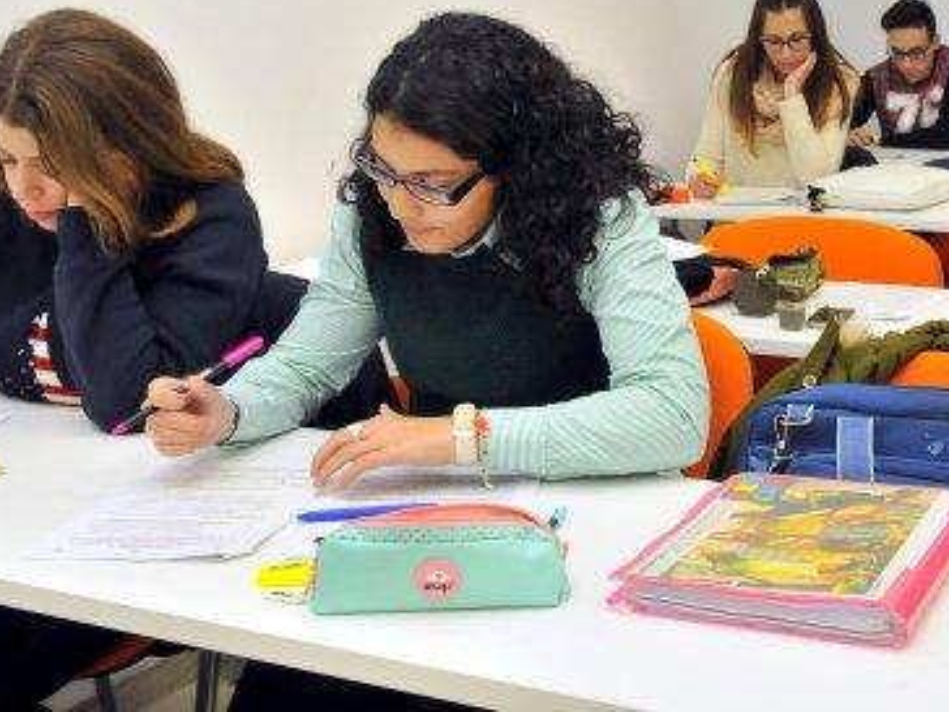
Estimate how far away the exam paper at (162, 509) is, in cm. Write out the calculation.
Endpoints: (45, 553), (304, 467)
Actual span ~ 29.2 cm
Span in pixels = sqrt((304 - 45)**2 + (553 - 467)**2) = 273 px
Focal length ~ 1400 px
Distance = focal length * actual span / span in pixels = 1400 * 29.2 / 273 = 149.7 cm
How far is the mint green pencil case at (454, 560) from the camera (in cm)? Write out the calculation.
Endpoints: (313, 562), (566, 553)
Actual span ~ 22.2 cm
Span in pixels = sqrt((566 - 313)**2 + (562 - 553)**2) = 253 px
Distance = focal length * actual span / span in pixels = 1400 * 22.2 / 253 = 122.8 cm
